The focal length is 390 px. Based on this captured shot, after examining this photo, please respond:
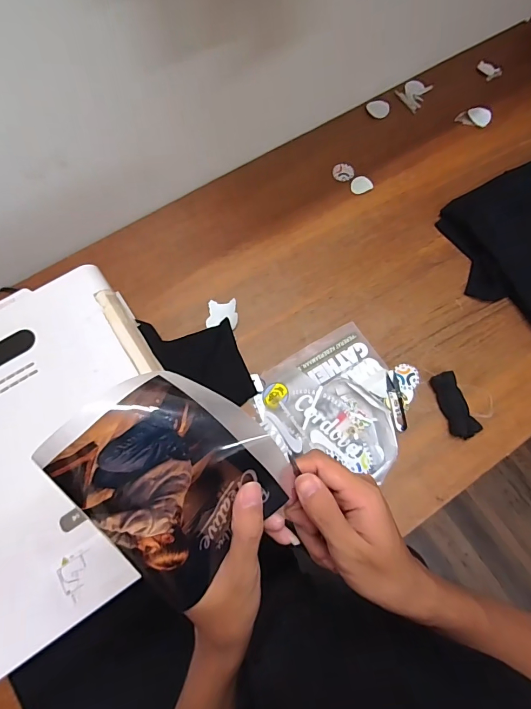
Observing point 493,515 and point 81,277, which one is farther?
point 493,515

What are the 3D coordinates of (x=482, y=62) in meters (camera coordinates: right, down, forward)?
(0.630, -0.848, 1.129)

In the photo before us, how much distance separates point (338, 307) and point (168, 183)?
0.50 meters

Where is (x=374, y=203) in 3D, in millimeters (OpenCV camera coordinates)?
(270, -372, 956)

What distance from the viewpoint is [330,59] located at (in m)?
0.95

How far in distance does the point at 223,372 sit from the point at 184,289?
0.764ft

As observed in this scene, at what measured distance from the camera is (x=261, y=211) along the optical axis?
95.0 centimetres

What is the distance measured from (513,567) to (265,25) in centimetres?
177.6

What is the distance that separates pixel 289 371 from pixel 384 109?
0.79 metres

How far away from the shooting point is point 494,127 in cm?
104.0

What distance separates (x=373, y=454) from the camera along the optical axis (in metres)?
0.73

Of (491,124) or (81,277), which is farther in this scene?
(491,124)

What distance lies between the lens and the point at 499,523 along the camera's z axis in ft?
4.67

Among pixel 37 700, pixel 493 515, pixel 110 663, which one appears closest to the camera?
pixel 37 700

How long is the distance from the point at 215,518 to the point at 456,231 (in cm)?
90.3

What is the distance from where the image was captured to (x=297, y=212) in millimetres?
949

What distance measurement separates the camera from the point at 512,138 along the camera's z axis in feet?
3.36

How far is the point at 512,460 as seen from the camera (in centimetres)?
150.7

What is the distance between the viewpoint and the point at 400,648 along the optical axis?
31.5 centimetres

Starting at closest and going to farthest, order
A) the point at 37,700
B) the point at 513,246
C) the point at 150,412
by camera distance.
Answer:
the point at 150,412 → the point at 37,700 → the point at 513,246

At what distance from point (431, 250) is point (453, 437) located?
431mm

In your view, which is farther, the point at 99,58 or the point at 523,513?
the point at 523,513

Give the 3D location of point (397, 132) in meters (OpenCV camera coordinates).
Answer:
(0.353, -0.594, 1.042)
